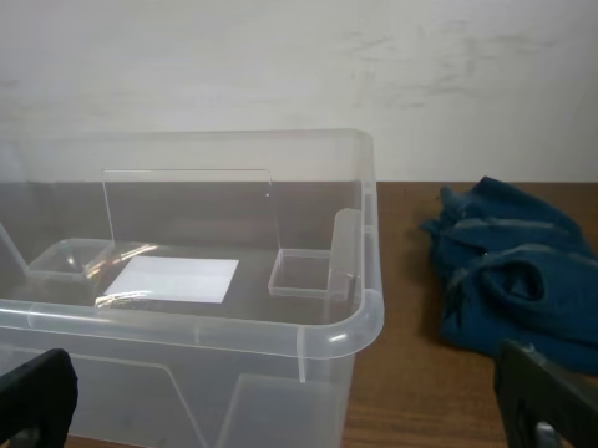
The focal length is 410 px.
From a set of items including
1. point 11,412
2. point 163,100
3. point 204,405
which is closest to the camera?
point 11,412

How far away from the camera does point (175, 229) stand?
1.547 ft

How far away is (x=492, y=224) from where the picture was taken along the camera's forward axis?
38.3 centimetres

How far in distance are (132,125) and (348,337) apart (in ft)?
1.87

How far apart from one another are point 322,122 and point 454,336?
0.37 meters

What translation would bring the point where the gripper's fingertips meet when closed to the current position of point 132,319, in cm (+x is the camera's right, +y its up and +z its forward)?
(-6.7, -0.8, 8.1)

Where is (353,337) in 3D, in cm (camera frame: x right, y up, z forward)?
(2.1, -4.6, 16.6)

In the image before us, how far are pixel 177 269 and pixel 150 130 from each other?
293 mm

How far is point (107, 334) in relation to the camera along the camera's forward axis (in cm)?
17.6

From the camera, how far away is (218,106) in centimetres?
59.0

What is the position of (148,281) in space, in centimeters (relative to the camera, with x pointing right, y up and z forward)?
(-15.6, -6.0, 40.8)

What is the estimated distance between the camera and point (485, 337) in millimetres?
306

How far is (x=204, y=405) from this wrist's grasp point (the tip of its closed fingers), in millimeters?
143

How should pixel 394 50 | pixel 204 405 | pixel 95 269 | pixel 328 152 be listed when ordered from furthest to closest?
1. pixel 394 50
2. pixel 95 269
3. pixel 328 152
4. pixel 204 405

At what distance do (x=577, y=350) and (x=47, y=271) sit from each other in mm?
492

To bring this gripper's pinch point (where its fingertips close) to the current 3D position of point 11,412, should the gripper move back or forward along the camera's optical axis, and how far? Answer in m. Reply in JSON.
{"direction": "back", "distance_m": 0.027}

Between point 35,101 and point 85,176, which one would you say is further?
point 35,101

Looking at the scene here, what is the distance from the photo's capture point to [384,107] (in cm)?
56.7

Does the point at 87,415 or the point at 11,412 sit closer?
the point at 11,412

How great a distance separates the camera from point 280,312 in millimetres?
367

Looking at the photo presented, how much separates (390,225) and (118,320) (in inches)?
15.05

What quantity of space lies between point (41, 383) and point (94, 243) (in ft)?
1.48

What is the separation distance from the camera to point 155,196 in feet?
1.50

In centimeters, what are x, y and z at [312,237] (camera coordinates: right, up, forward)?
(1.3, -1.4, 44.4)

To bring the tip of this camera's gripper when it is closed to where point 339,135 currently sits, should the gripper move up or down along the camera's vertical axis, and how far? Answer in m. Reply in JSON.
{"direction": "up", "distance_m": 0.118}

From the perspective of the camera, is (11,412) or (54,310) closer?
(11,412)

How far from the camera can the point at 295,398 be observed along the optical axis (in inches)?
7.88
